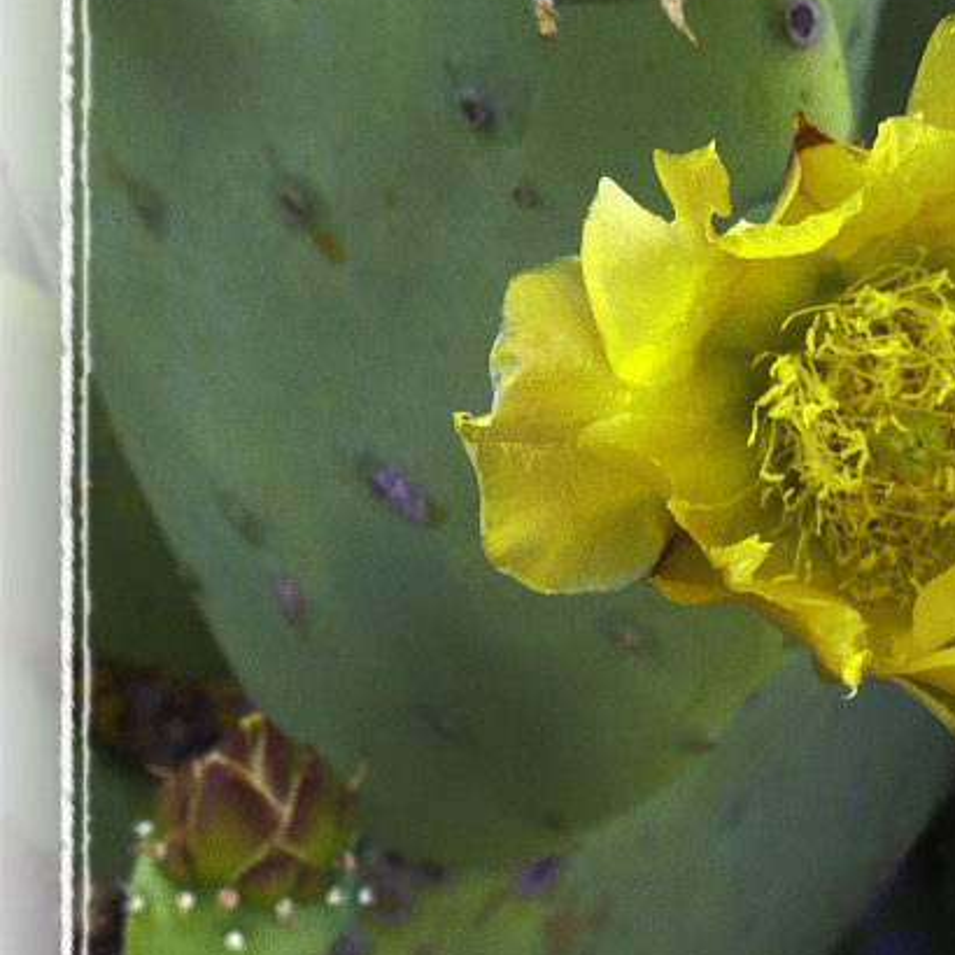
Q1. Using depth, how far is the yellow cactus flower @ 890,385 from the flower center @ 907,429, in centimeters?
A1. 0.5cm.

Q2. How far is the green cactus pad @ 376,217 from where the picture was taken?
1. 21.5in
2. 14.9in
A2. 2

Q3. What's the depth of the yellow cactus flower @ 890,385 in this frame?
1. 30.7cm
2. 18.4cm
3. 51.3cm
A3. 1

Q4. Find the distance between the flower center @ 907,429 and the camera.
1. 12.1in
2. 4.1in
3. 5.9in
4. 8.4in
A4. 1

